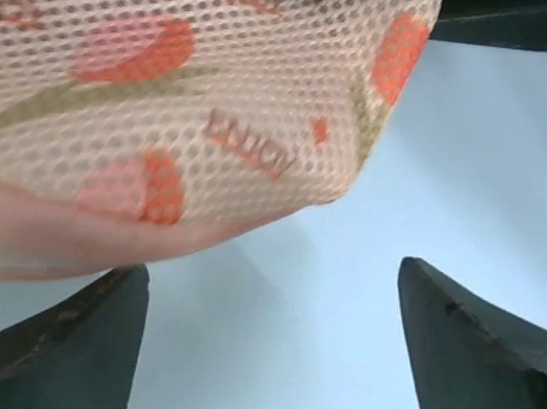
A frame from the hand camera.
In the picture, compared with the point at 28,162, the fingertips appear lower.
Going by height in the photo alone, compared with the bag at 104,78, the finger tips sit lower.
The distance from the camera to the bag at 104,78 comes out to 122 mm.
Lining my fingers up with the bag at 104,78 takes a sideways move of 37 mm to the left.
